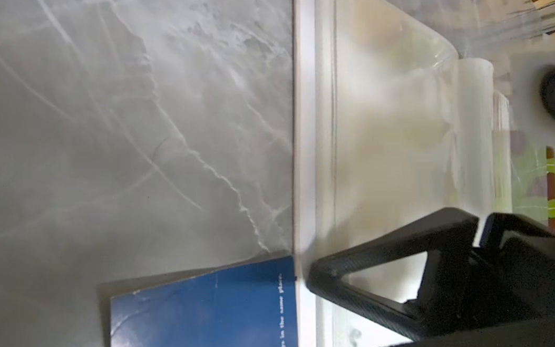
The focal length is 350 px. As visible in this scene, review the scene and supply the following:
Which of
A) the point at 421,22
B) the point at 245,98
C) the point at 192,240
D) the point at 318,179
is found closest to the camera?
the point at 192,240

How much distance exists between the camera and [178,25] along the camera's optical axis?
0.438 ft

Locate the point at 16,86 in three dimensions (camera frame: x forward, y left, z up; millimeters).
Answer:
(88, 73, 23)

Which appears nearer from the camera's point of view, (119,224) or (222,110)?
(119,224)

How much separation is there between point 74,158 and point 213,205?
0.190 feet

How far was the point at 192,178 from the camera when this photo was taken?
134mm

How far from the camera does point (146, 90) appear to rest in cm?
12.1

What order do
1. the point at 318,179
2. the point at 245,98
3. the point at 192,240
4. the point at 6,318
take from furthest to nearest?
the point at 318,179 → the point at 245,98 → the point at 192,240 → the point at 6,318

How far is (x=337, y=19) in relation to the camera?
8.71 inches

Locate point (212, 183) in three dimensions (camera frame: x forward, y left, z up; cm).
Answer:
(14.2, 2.7, -0.4)

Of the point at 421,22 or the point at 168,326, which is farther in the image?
the point at 421,22

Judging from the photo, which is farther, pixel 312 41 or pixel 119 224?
pixel 312 41

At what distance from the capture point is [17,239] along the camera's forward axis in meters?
0.085

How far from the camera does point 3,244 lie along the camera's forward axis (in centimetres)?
8.2

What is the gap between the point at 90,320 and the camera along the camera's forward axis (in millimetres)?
99

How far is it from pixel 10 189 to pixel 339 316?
176 mm

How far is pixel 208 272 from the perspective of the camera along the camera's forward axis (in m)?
0.137

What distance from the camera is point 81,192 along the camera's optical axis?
10.0 centimetres

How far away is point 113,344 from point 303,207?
4.37 inches

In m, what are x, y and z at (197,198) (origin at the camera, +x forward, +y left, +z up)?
(0.135, 0.032, -0.009)

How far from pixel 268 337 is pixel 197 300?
0.151 ft

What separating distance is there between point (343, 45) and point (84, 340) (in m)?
0.197

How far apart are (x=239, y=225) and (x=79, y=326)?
0.073 metres
